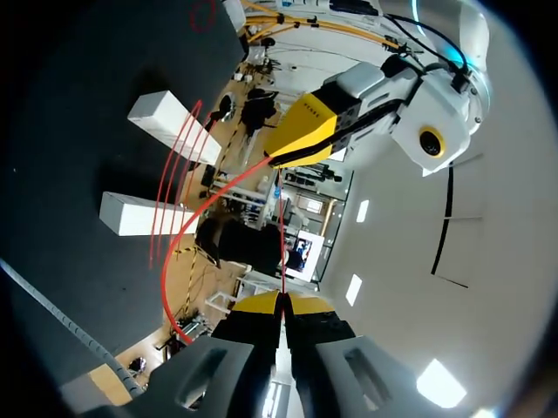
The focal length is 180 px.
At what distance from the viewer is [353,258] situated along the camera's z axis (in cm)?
414.7

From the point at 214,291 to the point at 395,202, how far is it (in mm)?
3651

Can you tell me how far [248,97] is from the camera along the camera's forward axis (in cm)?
160.7

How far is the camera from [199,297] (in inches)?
96.61

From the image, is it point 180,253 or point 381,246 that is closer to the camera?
point 180,253

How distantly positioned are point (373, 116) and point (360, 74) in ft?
0.159

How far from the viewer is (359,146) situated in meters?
4.226

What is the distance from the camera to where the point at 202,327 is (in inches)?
83.74

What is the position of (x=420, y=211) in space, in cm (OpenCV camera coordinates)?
(182.9, -2.6, 195.7)

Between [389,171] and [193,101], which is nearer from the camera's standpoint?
[193,101]

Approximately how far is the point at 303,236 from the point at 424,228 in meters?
1.578

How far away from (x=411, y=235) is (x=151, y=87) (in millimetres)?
2780

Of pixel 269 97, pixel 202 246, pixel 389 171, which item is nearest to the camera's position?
pixel 202 246

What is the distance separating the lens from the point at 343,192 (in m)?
5.924

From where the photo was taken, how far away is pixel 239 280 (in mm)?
4412

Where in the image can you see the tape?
(193, 215)

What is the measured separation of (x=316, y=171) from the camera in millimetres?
4104

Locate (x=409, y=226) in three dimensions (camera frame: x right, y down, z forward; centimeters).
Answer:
(178.4, 19.5, 216.4)
